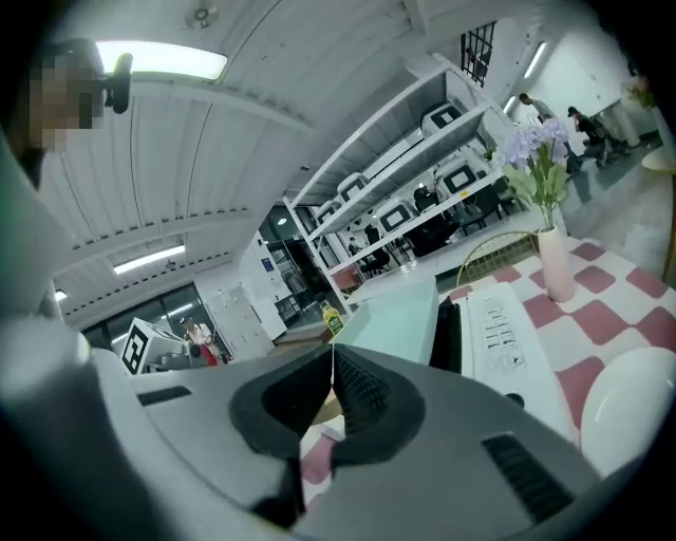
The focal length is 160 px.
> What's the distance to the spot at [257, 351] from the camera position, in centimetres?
316.6
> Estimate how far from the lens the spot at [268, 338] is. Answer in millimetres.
3508
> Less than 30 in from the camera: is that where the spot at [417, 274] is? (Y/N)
N
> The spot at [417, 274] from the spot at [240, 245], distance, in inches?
157.3
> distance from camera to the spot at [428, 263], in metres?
1.284
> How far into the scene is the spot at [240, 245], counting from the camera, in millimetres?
3674
